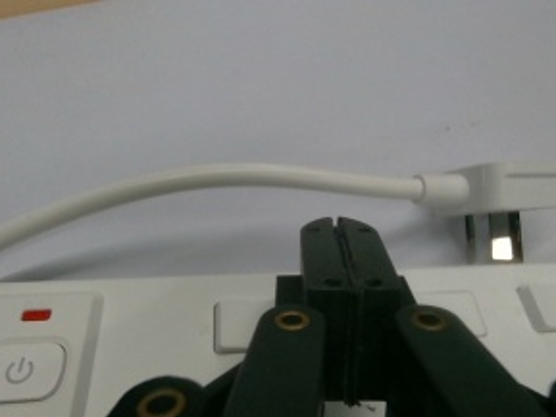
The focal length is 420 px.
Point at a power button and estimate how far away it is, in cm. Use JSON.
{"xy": [22, 367], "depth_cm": 9.6}
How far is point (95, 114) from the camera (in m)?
0.185
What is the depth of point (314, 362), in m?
0.062
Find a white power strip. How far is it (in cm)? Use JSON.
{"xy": [62, 341], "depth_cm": 10.1}
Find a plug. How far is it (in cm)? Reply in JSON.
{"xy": [508, 187], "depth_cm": 13.5}
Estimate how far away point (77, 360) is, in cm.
9.9
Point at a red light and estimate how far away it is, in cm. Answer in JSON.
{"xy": [33, 314], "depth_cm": 10.3}
